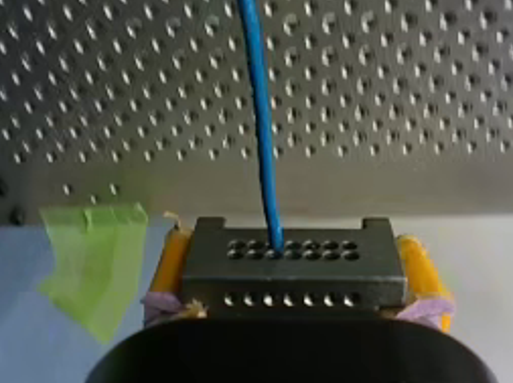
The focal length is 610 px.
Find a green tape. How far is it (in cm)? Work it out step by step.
Position in the image: (96, 234)
Opposite edges: (89, 330), (95, 207)
Size in pixels = √((95 − 89)² + (330 − 207)²) = 123 px
True size ≈ 8.2 cm
Distance = focal length × true size ÷ size in pixels = 610 × 8.2 ÷ 123 = 40.7 cm
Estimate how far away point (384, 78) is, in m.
0.339
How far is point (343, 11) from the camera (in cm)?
30.9
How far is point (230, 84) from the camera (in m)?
0.341
